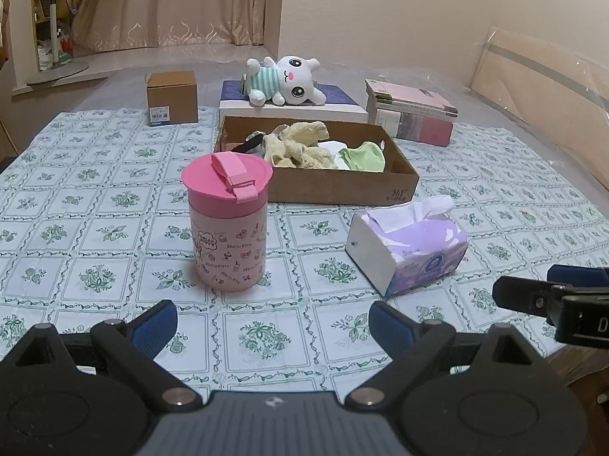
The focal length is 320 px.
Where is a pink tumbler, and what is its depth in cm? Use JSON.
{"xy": [225, 183], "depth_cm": 30.3}
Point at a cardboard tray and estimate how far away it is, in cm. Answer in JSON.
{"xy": [390, 187], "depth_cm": 49.7}
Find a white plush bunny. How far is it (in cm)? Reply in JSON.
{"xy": [285, 80], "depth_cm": 68.0}
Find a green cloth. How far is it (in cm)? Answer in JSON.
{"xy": [364, 158], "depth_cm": 55.7}
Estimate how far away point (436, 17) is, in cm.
132.2
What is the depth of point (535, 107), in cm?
114.0
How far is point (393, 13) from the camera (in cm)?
131.4
